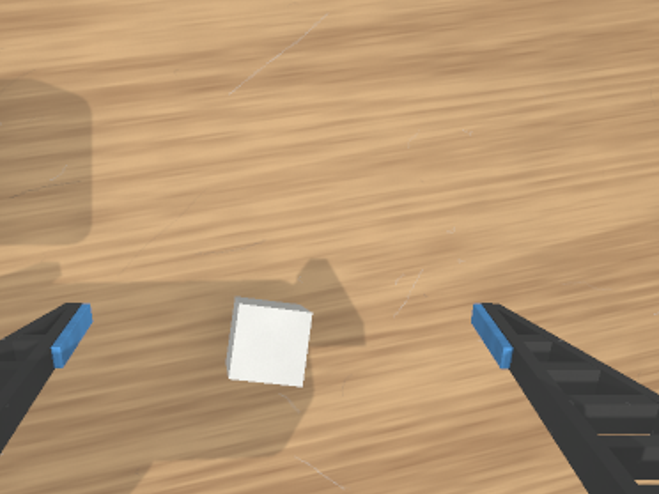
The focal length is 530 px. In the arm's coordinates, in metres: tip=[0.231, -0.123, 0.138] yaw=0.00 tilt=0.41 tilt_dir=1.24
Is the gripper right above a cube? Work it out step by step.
Cube: pixel (268, 342)
Where the gripper would land: (246, 280)
Error right in the picture: about 0.007 m
Error up in the picture: about -0.024 m
Picture right, in the arm's axes = (cos(yaw), sin(yaw)) = (cos(0.00), sin(0.00)) = (1.000, 0.000)
Picture up, in the arm's axes = (-sin(yaw), cos(yaw)) = (0.000, 1.000)
Move = error right * picture right + error up * picture up = 0.007 * (1.000, 0.000) + (-0.024) * (0.000, 1.000) = (0.007, -0.024) m
New position = tip + move = (0.231, -0.123) + (0.007, -0.024) = (0.238, -0.147) m
Length of the move = sqrt(0.007^2 + (-0.024)^2) = 0.025 m
Lined up (within 0.02 m)? 0.025 >= 0.02, so no
